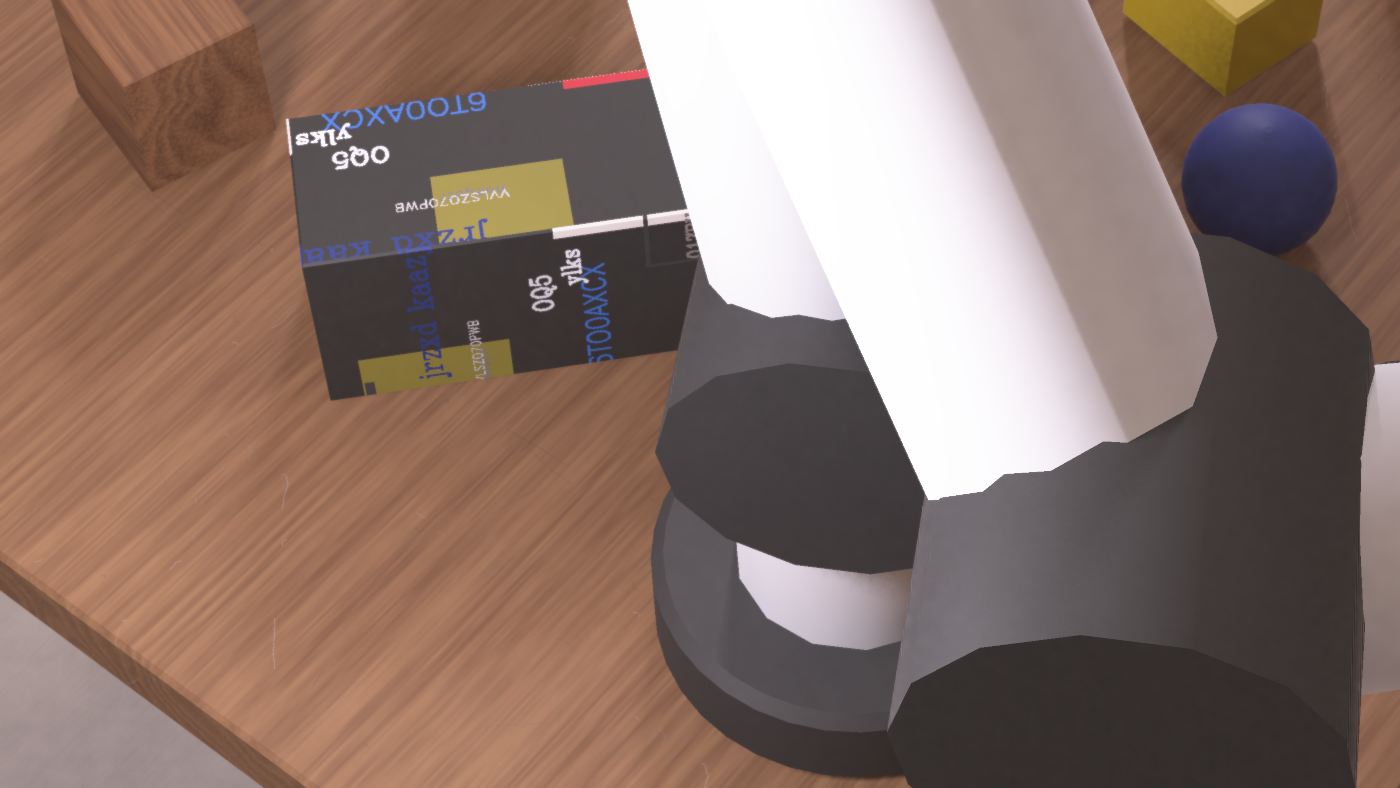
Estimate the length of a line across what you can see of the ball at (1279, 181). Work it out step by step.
True span ≈ 5.1 cm
Endpoints: (1187, 153), (1334, 198)
Span in the image = √((1334 - 1187)² + (198 - 153)²) = 154 px
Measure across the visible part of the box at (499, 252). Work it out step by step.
True span ≈ 9.5 cm
Endpoints: (476, 93), (517, 373)
Span in the image = √((517 - 476)² + (373 - 93)²) = 283 px
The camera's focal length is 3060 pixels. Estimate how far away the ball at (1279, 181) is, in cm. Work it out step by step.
Depth = focal length × true span / span in the image = 3060 × 5.1 / 154 = 101.3 cm
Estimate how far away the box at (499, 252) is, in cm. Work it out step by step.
Depth = focal length × true span / span in the image = 3060 × 9.5 / 283 = 102.7 cm
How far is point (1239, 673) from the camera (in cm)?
59.6
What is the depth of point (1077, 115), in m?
0.622
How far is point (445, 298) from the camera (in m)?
0.990
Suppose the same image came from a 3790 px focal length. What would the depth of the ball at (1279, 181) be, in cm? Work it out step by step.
Depth = focal length × true span / span in the image = 3790 × 5.1 / 154 = 125.5 cm
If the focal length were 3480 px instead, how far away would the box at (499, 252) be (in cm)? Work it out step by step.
Depth = focal length × true span / span in the image = 3480 × 9.5 / 283 = 116.8 cm
